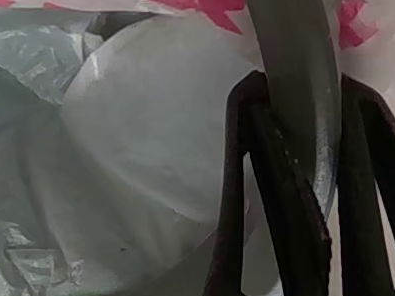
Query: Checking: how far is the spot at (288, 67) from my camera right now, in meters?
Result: 0.111 meters.
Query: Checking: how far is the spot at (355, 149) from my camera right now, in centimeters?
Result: 10.8 centimeters.
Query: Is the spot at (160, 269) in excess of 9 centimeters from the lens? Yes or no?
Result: Yes.
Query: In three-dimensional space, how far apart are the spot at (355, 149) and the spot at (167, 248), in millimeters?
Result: 86 millimeters.
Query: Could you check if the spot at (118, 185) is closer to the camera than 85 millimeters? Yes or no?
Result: No.
